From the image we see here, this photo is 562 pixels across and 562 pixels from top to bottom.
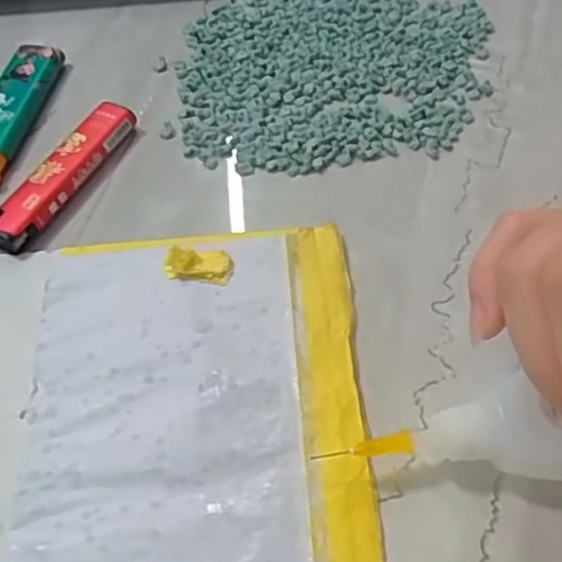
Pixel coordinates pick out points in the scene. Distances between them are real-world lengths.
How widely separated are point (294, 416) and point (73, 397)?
0.240 ft

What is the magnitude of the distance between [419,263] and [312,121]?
82 mm

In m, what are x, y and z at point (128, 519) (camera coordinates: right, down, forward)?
(-0.045, 0.070, 0.219)

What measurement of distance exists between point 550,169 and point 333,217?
96 millimetres

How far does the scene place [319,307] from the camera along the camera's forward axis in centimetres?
25.4

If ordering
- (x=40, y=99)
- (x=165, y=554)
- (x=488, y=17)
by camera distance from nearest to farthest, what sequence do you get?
(x=165, y=554) → (x=40, y=99) → (x=488, y=17)

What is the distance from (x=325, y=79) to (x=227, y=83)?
0.147ft

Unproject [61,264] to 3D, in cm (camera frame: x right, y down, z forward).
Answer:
(-8.2, -0.7, 26.8)

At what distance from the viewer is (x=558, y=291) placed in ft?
0.51

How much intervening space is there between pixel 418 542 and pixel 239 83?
0.675 ft

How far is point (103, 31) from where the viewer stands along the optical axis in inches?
13.79

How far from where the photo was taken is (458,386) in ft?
0.79

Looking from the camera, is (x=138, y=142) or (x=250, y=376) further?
(x=138, y=142)

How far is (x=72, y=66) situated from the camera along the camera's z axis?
0.33 meters

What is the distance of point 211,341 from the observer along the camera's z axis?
24.7cm

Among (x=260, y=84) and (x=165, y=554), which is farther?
(x=260, y=84)

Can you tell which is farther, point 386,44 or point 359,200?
point 386,44

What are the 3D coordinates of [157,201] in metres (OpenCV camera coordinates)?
(-0.051, -0.033, 0.288)

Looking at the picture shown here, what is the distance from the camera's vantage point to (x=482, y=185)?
0.29m

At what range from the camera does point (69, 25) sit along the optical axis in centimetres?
35.3

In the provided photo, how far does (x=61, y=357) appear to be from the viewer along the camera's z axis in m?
0.25

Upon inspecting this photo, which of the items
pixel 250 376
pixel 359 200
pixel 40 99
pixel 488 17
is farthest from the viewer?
pixel 488 17
